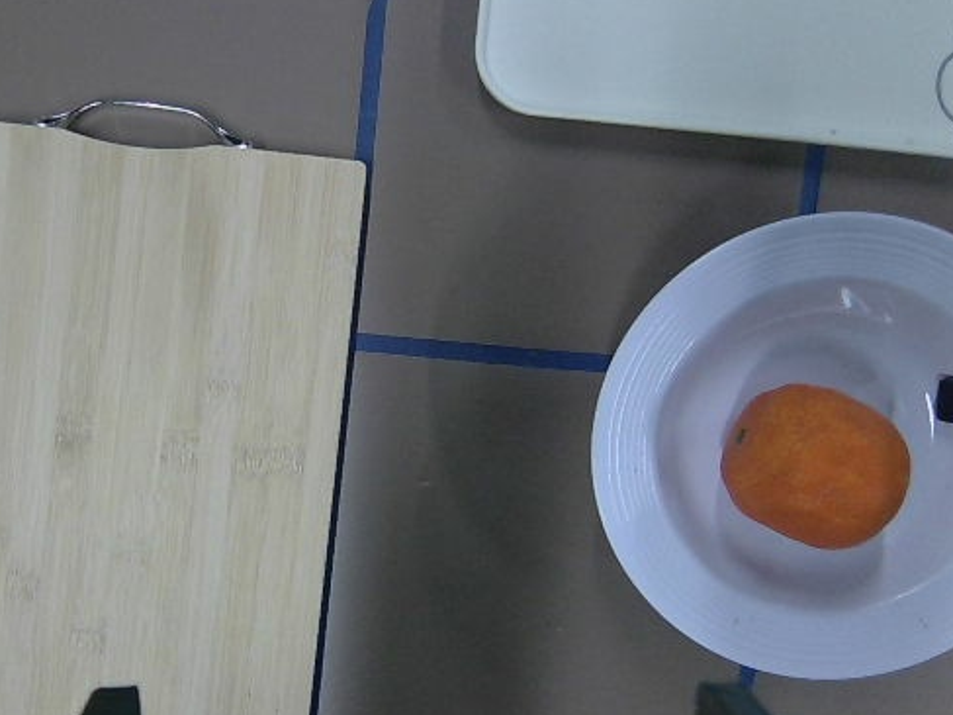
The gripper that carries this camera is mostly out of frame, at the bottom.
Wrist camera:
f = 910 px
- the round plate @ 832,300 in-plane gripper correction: 24.1 cm right; 6.7 cm up
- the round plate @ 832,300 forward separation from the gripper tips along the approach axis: 31.4 cm
